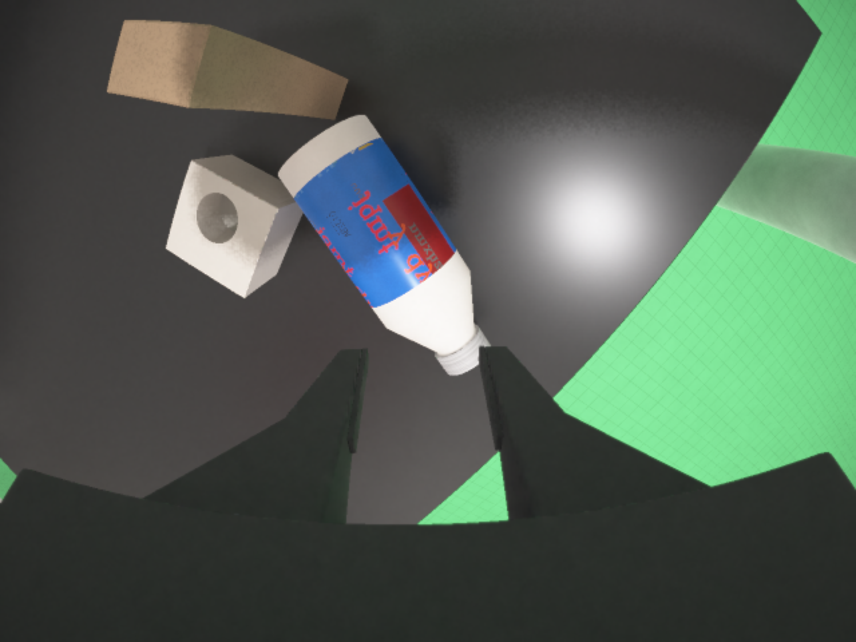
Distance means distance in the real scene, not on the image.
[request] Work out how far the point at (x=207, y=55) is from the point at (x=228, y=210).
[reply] 14.9 centimeters
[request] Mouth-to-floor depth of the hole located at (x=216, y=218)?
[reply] 2.5 centimeters
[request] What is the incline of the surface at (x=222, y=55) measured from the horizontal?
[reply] 90 degrees
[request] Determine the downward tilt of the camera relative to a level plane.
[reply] 65 degrees
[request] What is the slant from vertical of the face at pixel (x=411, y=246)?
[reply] 57 degrees
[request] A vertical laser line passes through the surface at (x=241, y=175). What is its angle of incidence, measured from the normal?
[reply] 90 degrees
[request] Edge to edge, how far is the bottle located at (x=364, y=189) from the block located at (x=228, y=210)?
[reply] 0.5 centimeters
